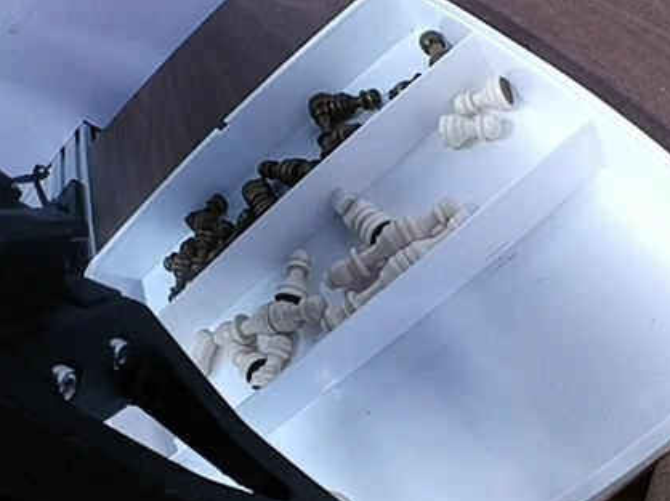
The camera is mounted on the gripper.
> Would you say the spot at (609, 63) is behind the spot at (627, 471), depth-wise, from the camera's view? (yes/no)
yes
> Distance to the spot at (579, 8) exceeds distance to the spot at (423, 349) by how much (millimetres)?
34 millimetres
> Please compare the spot at (10, 58) and the spot at (593, 271) and say which is nearer to the camera.
the spot at (593, 271)
> Tell me the distance between the camera and the spot at (242, 493). Answer in millimetres.
92 millimetres
> Could you tell me how far apart the spot at (609, 63) and the spot at (579, 8) really are (millimetres)?
46 millimetres
